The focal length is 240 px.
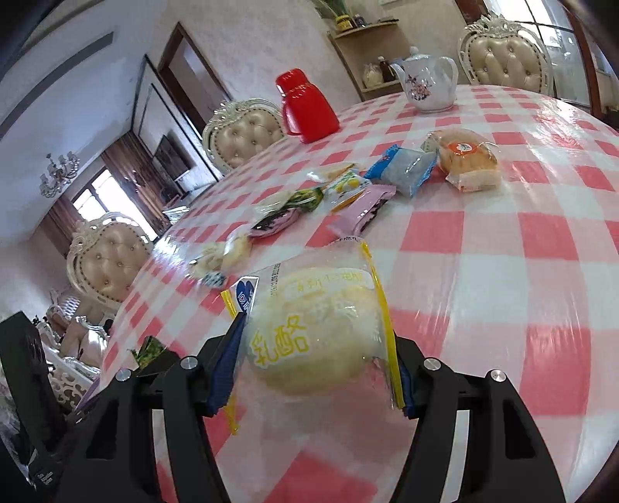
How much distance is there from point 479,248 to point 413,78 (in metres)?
0.469

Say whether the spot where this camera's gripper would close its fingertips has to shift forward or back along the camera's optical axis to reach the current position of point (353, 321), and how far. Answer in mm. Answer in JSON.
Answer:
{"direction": "back", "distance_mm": 38}

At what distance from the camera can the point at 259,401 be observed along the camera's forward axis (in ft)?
0.492

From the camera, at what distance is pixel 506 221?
154mm

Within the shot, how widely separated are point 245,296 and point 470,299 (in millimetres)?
142

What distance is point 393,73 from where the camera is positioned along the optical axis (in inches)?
37.61

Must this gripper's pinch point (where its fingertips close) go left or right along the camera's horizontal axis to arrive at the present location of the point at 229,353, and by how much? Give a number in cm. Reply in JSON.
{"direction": "left", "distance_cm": 3.3}

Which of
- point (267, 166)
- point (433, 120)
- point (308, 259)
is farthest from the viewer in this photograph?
point (267, 166)

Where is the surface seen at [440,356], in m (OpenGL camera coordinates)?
(0.077, -0.059, -0.119)

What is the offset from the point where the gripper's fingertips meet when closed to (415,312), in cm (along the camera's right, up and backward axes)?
(7.0, -0.1, -2.0)

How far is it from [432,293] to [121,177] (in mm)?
5720

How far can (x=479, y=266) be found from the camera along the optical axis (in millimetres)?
145

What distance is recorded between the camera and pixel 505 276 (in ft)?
0.416

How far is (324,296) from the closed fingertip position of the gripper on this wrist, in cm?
3.6

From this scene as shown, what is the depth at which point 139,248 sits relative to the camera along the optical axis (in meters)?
1.054

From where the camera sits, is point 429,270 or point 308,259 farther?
point 429,270

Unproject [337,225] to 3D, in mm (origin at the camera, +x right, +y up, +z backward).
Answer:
(27, 32, -237)

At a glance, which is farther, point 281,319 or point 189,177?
point 189,177

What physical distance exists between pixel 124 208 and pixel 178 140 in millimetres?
2521

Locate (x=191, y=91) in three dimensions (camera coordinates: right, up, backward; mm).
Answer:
(-1401, 1947, -2043)

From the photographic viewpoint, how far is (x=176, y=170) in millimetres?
3383

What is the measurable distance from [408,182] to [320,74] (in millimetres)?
1261

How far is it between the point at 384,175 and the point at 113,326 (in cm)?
63.1

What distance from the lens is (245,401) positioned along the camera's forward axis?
6.08 inches

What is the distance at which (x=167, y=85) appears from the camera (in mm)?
1794

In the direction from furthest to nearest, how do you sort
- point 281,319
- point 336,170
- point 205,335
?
point 336,170 → point 205,335 → point 281,319

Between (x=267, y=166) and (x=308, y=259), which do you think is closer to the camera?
(x=308, y=259)
